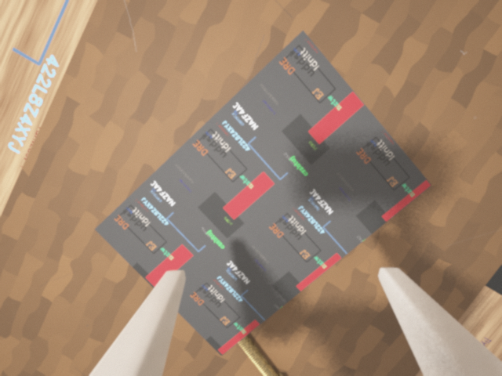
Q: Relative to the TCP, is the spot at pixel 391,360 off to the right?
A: yes
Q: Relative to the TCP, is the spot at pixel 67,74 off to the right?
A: no
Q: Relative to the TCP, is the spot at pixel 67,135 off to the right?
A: no
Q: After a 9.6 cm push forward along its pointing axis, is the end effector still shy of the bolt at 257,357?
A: no
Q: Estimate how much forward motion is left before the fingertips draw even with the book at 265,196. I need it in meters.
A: 0.076 m
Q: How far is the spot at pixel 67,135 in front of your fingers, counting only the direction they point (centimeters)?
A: 12.0 cm
